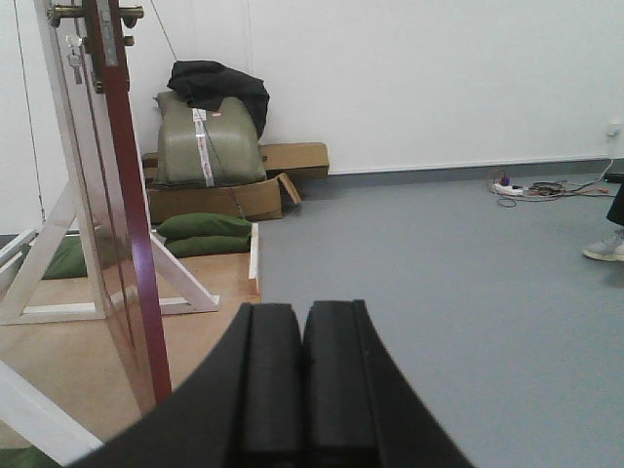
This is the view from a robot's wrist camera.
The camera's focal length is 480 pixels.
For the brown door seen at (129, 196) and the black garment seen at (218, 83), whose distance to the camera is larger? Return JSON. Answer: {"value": "black garment"}
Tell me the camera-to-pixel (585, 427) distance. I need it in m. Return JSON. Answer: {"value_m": 1.31}
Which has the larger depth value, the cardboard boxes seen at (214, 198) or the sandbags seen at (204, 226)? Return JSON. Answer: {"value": "cardboard boxes"}
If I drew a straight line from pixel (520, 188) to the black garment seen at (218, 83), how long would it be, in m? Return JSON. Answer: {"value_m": 2.09}
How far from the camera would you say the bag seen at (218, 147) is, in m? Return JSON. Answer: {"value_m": 2.77}
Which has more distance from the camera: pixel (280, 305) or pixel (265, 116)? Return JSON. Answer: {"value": "pixel (265, 116)"}
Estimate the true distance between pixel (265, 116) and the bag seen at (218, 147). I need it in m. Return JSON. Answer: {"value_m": 0.47}
